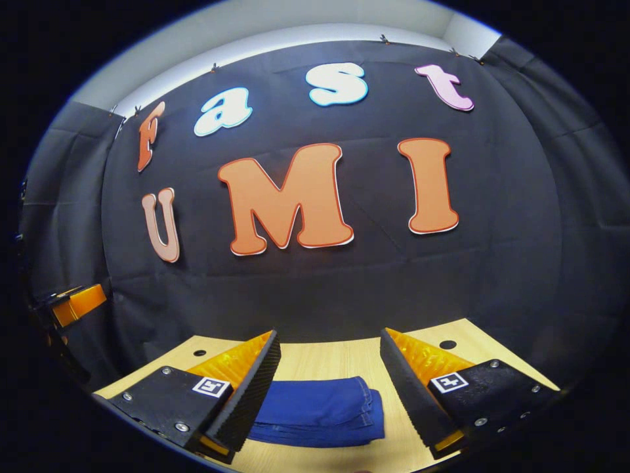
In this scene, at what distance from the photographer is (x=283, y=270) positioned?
611mm

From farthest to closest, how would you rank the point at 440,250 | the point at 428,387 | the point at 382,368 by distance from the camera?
the point at 440,250 > the point at 382,368 > the point at 428,387

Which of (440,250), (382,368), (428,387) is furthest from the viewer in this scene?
(440,250)

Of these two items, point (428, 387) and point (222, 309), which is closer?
point (428, 387)

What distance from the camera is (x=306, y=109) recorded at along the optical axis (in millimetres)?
536

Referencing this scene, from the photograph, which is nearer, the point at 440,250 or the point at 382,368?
the point at 382,368

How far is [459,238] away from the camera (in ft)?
1.79

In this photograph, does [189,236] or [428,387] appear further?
[189,236]

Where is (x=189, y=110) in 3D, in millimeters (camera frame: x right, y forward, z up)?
(-495, 566, 557)

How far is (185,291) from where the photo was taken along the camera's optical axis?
0.68 metres

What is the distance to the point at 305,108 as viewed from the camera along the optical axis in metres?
0.54

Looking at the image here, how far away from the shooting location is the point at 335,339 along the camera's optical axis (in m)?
0.63

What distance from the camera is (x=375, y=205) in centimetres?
55.5

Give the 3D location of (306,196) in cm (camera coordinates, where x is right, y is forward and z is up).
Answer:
(-2.4, 56.2, 12.5)

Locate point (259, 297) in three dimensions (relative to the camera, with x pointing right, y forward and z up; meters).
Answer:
(-0.180, 0.635, -0.220)

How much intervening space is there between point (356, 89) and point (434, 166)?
14.91 inches

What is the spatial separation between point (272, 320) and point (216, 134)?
729mm

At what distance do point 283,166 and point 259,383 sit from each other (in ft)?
1.89

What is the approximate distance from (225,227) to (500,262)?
0.96m

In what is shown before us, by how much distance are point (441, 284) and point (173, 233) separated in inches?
36.94

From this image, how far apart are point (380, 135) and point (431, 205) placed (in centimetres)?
27.5

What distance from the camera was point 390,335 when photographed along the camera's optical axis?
124 mm

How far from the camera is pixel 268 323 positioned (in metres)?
0.65
